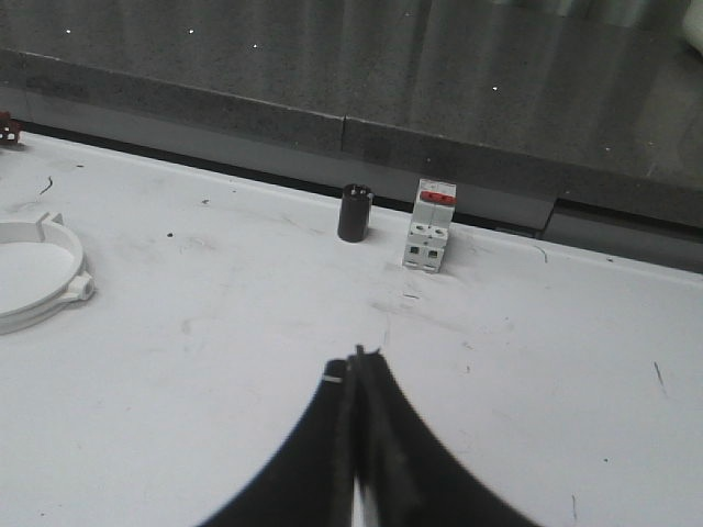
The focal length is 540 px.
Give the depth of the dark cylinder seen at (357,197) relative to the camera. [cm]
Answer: 51.4 cm
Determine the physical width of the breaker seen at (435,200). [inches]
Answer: 1.4 in
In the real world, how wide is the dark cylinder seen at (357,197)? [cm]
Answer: 2.8 cm
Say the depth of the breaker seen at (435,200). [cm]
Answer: 48.5 cm
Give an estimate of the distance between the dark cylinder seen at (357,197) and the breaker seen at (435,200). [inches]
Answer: 3.0 in
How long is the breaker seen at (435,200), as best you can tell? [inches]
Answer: 3.2 in
